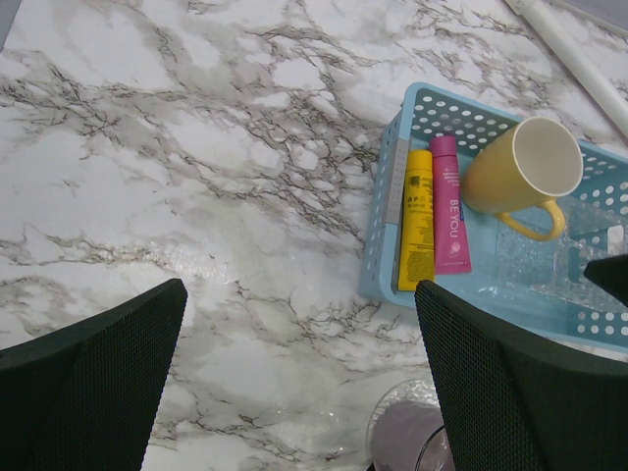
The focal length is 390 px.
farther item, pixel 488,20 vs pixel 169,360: pixel 488,20
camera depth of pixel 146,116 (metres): 0.37
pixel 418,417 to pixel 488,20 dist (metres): 0.51
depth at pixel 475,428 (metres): 0.09
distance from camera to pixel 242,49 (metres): 0.41
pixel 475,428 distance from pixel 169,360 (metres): 0.10
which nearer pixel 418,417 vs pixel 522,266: pixel 418,417
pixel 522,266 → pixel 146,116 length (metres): 0.44
